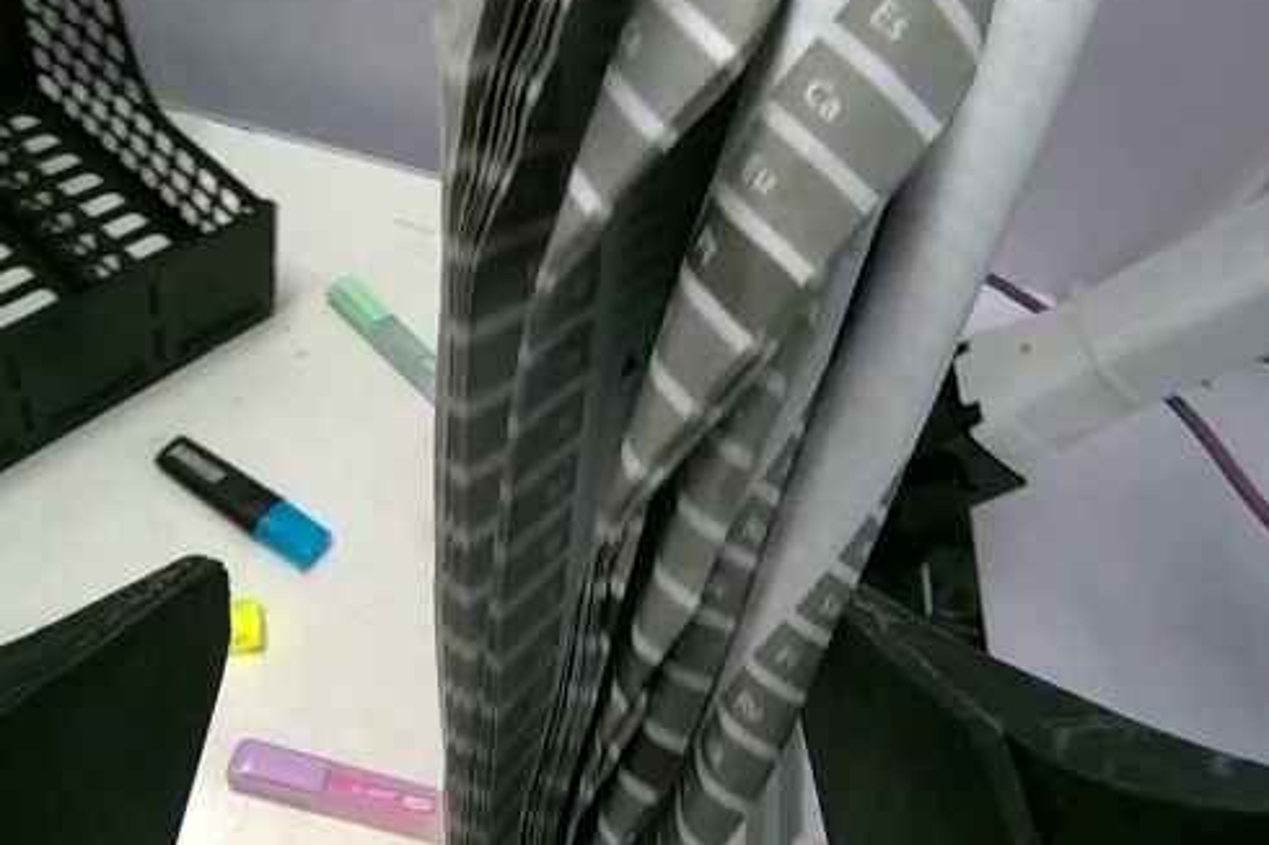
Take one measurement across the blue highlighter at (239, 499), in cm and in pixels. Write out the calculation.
Physical size ≈ 10.8 cm
Edges: (163, 448), (322, 555)
Size in the image = √((322 - 163)² + (555 - 448)²) = 192 px
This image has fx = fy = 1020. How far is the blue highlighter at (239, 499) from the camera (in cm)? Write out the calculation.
Depth = focal length × physical size / size in the image = 1020 × 10.8 / 192 = 57.4 cm
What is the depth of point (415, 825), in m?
0.48
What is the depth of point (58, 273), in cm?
62.4
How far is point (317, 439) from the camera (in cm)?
60.4
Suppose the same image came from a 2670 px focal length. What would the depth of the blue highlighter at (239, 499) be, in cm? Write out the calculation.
Depth = focal length × physical size / size in the image = 2670 × 10.8 / 192 = 150.2 cm
